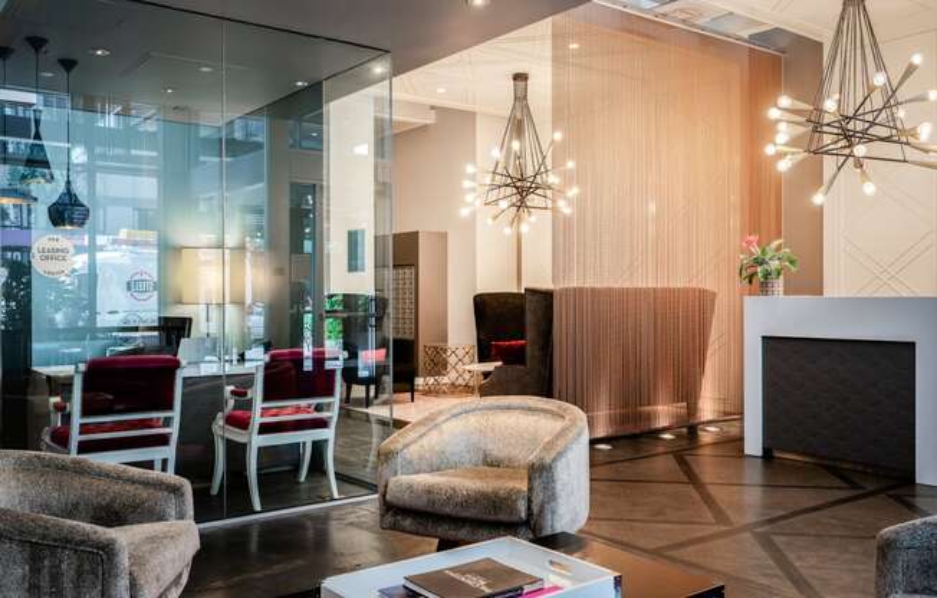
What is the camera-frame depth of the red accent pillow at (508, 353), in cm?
756.6
